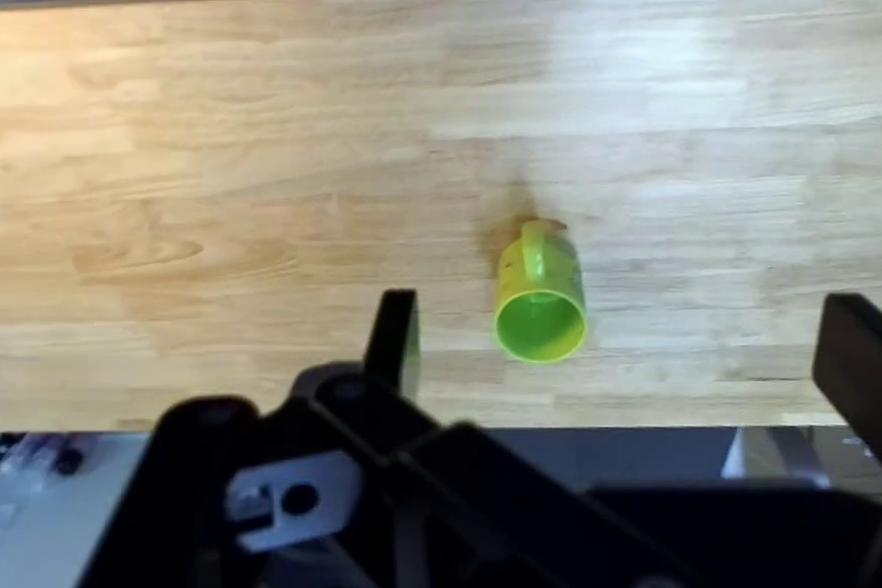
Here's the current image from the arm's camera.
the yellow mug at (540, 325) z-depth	28.7 inches
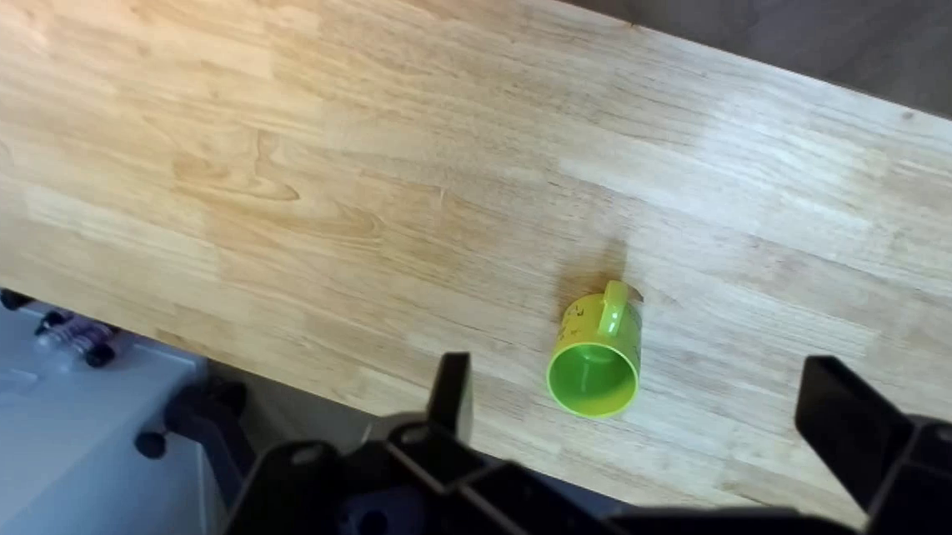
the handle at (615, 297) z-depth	21.9 inches
